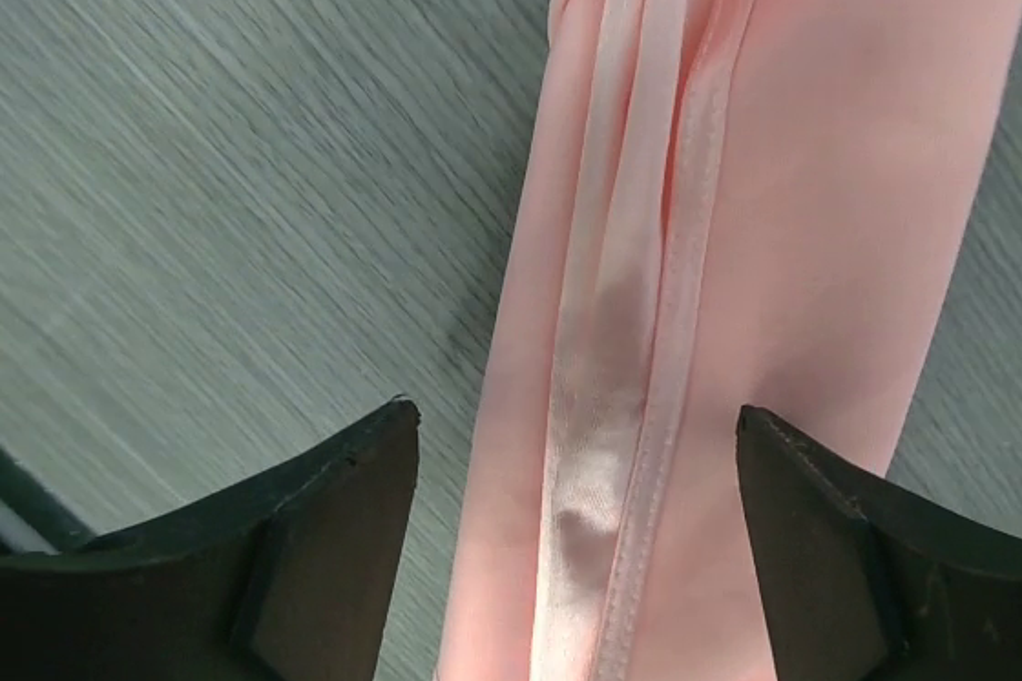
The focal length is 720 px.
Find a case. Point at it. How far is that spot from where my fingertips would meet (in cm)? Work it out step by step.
Where the fingertips would meet: pixel (573, 425), depth ~ 14.9 cm
Case: pixel (820, 176), depth ~ 12.8 cm
Ahead = object depth - fingertip depth = 12.8 - 14.9 = -2.1 cm
Right of the fingertips ~ 4.5 cm
Down from the fingertips ~ -4.7 cm
Total distance = sqrt(ahead**2 + right**2 + down**2) = sqrt((-2.1)**2 + 4.5**2 + (-4.7)**2) = 6.8 cm
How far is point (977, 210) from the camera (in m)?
0.145
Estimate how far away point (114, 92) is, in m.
0.153
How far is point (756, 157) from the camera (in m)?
0.127
